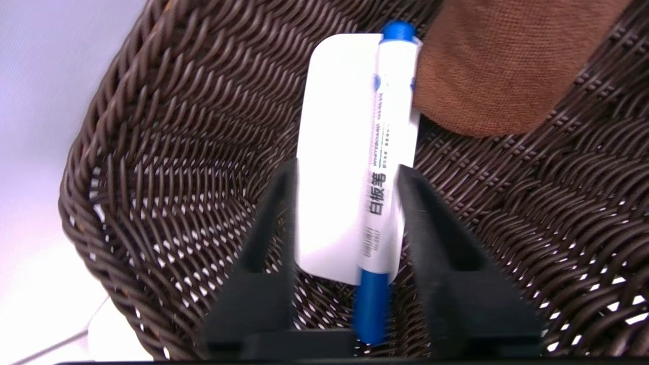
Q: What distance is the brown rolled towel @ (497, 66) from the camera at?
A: It's roughly 4.6 in from the lens.
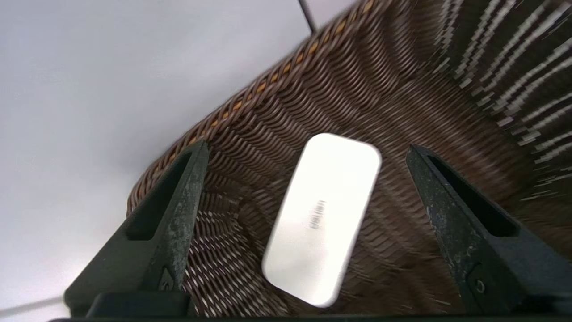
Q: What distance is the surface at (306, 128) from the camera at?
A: It's roughly 9.4 in from the lens.
